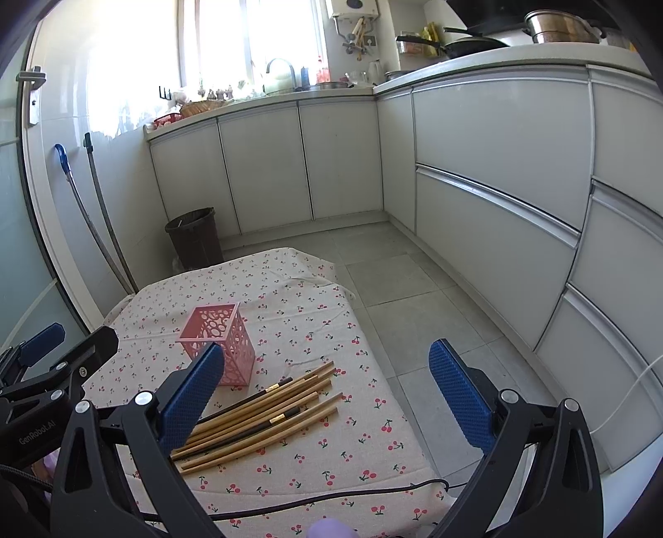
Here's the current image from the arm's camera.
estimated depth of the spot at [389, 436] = 0.246 metres
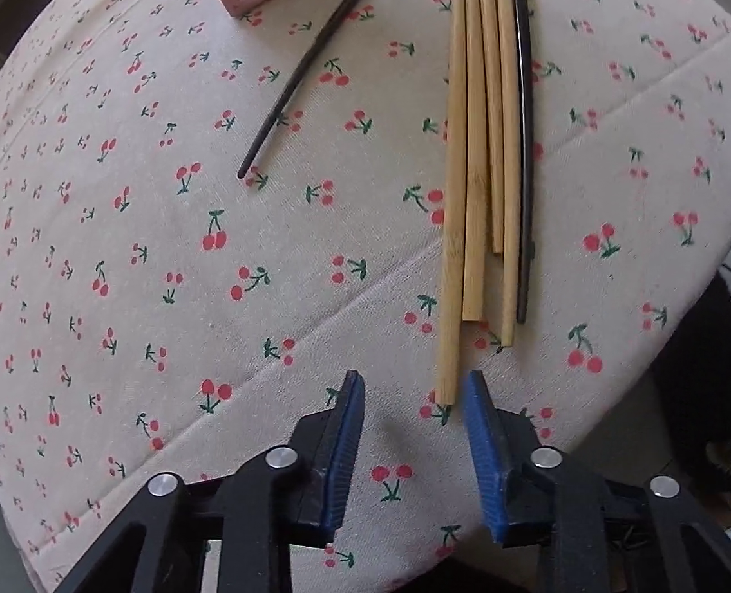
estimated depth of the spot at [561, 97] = 0.137 metres
